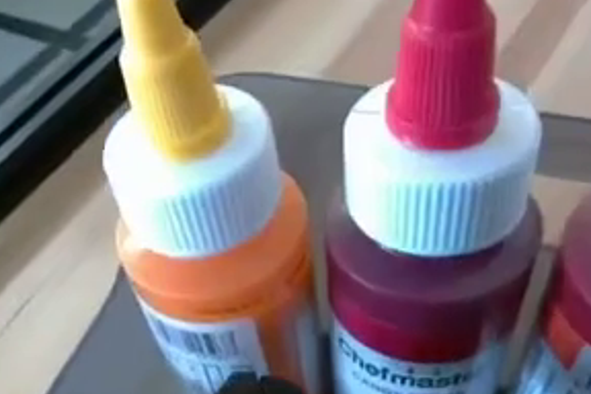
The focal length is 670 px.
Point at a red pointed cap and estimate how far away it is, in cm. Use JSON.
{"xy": [442, 101], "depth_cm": 8.8}
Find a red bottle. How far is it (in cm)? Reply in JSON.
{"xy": [434, 226], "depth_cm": 9.5}
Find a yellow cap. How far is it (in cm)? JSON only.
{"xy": [177, 105], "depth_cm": 9.5}
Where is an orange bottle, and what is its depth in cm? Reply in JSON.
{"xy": [214, 255], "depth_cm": 10.7}
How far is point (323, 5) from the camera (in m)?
0.290
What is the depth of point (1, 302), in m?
0.224
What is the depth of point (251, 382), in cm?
10.3
